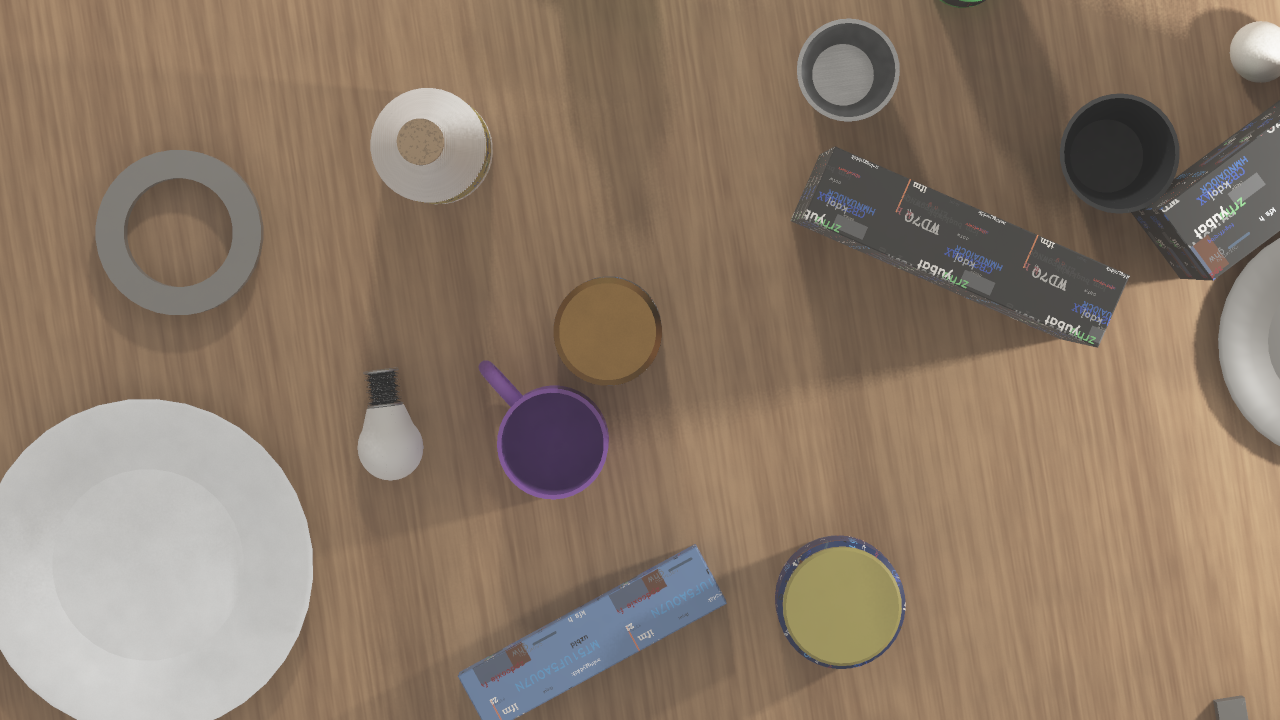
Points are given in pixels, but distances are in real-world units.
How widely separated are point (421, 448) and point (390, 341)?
0.271 feet

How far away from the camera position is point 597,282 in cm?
358.7

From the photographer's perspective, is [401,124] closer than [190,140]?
Yes

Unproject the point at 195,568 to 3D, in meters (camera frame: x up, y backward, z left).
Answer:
(-0.146, -3.697, 0.312)

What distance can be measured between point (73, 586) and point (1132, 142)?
31.66 inches

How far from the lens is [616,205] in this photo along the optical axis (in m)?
3.695

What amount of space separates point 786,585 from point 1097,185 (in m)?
0.361

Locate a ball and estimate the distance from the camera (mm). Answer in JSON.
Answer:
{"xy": [1257, 51], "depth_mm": 3649}

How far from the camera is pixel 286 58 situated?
369.3 centimetres

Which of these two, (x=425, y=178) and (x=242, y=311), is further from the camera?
(x=242, y=311)

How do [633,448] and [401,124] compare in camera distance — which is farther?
[633,448]

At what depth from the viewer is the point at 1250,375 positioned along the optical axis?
3685mm

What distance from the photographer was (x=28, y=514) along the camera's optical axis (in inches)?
145.18

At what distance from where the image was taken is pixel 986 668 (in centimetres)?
370.1

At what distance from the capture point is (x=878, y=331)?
3.696 metres

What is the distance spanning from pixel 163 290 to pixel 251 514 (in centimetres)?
16.9

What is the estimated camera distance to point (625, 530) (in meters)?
3.700

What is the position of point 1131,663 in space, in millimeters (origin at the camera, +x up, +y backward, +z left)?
(-213, -3701, -345)
